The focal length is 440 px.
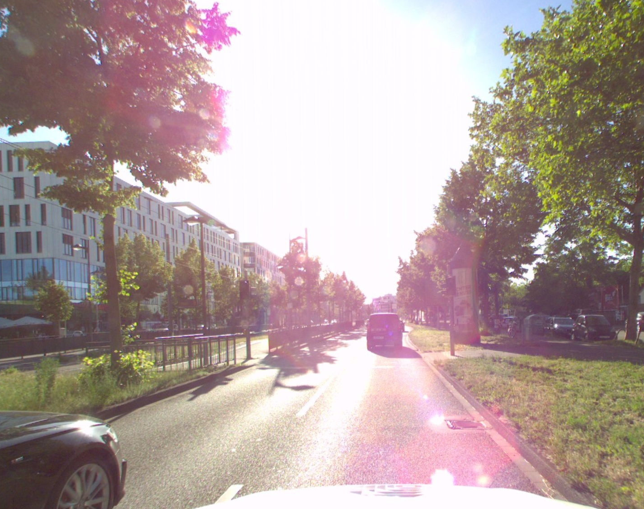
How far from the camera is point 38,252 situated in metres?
62.1

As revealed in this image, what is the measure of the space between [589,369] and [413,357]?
7832mm

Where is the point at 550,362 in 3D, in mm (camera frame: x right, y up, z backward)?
(6367, -2893, -11150)

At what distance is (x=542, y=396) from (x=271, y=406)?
484 centimetres

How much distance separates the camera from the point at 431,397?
8264 mm

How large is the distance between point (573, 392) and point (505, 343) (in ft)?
48.6

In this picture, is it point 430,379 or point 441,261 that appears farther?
point 441,261

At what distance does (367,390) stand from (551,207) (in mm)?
6143

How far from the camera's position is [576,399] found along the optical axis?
20.9ft

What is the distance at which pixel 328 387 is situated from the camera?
10.1 meters

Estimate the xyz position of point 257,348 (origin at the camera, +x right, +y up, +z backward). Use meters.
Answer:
(-3.19, -4.82, -22.88)

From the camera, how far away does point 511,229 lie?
21272 millimetres

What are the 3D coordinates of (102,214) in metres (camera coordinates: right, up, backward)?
(-4.43, 0.76, -9.97)

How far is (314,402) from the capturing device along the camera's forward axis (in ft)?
27.2

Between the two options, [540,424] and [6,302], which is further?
[6,302]

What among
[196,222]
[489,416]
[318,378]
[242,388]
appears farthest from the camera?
[196,222]

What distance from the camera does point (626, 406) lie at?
5.42 m

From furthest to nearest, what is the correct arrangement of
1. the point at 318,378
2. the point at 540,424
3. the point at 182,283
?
the point at 182,283 → the point at 318,378 → the point at 540,424

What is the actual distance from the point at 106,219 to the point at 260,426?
632 cm

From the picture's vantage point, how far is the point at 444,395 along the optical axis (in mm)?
8456

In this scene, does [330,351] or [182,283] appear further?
[182,283]

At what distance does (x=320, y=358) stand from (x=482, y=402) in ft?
37.3

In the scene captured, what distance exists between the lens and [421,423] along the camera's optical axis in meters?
6.26
